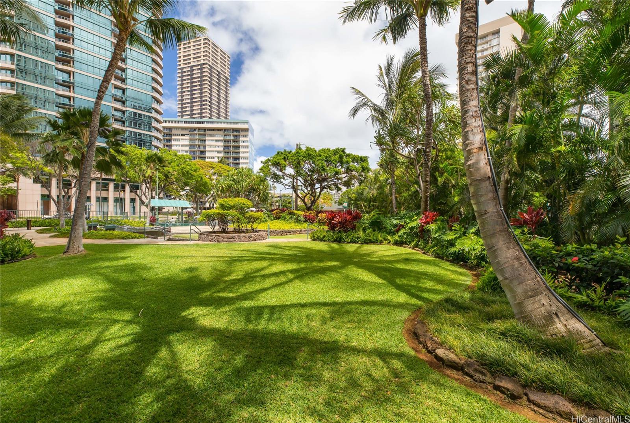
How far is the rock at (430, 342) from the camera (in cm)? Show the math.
Opposite edges: (421, 336), (434, 352)
True span ~ 26.4 cm
Span in the image = sqrt((434 - 421)**2 + (352 - 336)**2) = 21 px
Focal length ~ 260 px
Depth = focal length * true span / span in the image = 260 * 26.4 / 21 = 326.9 cm
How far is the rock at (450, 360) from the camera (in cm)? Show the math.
Opposite edges: (434, 352), (461, 364)
True span ~ 34.0 cm
Span in the image = sqrt((461 - 434)**2 + (364 - 352)**2) = 30 px
Depth = focal length * true span / span in the image = 260 * 34.0 / 30 = 294.7 cm
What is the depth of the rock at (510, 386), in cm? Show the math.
Opposite edges: (495, 379), (524, 395)
True span ~ 31.5 cm
Span in the image = sqrt((524 - 495)**2 + (395 - 379)**2) = 33 px
Depth = focal length * true span / span in the image = 260 * 31.5 / 33 = 248.2 cm
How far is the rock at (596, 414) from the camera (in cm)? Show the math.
Opposite edges: (585, 415), (612, 415)
True span ~ 20.9 cm
Span in the image = 612 - 585 = 27 px
Depth = focal length * true span / span in the image = 260 * 20.9 / 27 = 201.3 cm
